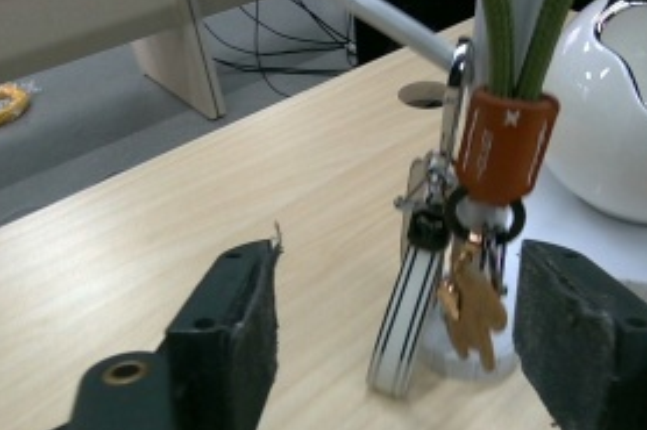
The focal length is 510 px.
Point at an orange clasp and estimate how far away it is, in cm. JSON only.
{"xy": [496, 138], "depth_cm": 14.4}
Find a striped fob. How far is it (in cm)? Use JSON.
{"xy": [399, 317], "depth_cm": 20.4}
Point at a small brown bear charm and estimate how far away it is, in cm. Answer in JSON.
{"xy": [468, 312], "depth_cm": 18.7}
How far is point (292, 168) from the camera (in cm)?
35.8
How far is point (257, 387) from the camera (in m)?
0.085
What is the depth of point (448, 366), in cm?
22.7
